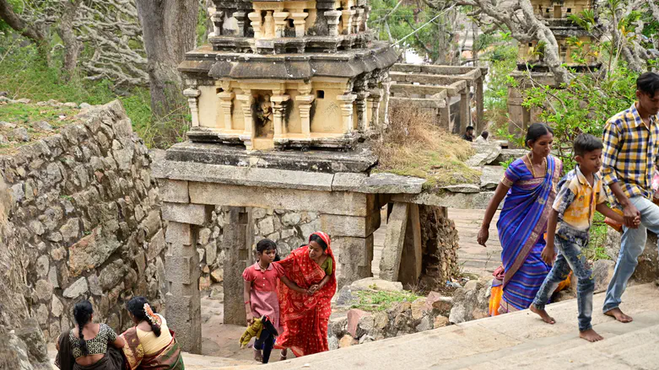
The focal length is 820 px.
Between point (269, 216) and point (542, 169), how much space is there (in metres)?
8.18

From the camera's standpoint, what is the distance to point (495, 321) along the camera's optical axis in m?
5.27

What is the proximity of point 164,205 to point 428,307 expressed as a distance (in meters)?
3.69

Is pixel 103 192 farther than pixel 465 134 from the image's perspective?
No

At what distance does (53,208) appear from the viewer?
30.0ft

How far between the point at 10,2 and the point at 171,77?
3.92m

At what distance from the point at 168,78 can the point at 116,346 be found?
9635 millimetres

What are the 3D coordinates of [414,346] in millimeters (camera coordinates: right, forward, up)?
(509, 4922, -968)

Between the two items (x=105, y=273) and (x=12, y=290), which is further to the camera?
(x=105, y=273)

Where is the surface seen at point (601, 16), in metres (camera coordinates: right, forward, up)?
(4.93, 14.95, 3.06)

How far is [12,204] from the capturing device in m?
8.08

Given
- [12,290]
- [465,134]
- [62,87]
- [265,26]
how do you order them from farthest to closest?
[465,134] > [62,87] > [265,26] > [12,290]

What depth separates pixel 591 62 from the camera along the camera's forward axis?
1717 cm

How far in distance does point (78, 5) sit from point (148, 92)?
2.37m

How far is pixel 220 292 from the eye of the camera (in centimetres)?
1248

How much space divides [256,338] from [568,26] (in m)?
12.2

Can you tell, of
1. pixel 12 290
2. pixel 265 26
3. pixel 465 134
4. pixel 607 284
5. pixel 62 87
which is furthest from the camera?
pixel 465 134

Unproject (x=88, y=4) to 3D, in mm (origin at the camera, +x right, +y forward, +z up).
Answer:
(-5441, 18578, 4071)

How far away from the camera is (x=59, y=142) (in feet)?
31.1

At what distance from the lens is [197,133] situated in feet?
31.5

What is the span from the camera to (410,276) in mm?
10859

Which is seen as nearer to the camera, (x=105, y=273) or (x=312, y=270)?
(x=312, y=270)

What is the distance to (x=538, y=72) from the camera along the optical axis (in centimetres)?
1775
